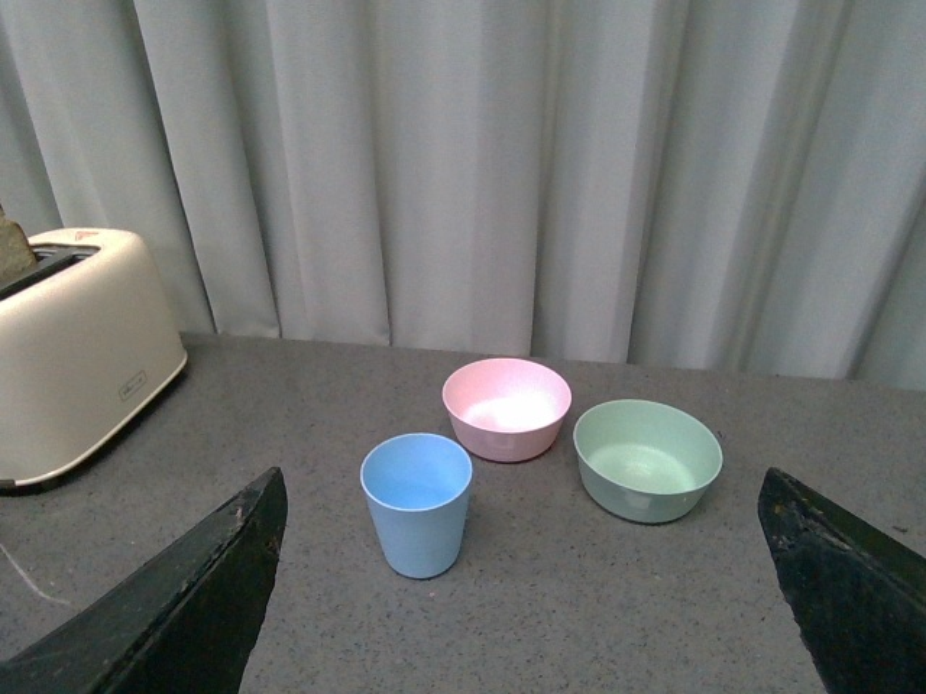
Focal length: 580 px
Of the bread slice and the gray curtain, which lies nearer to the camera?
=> the bread slice
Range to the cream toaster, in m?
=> 0.509m
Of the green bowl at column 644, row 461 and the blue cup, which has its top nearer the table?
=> the green bowl
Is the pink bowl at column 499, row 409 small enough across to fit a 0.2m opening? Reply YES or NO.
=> YES
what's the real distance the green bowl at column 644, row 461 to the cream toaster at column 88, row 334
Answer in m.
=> 0.509m
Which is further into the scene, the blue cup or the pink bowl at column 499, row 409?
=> the pink bowl
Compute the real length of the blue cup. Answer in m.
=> 0.101m
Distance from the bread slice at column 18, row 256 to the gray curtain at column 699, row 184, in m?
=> 0.650m
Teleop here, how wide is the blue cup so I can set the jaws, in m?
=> 0.065m
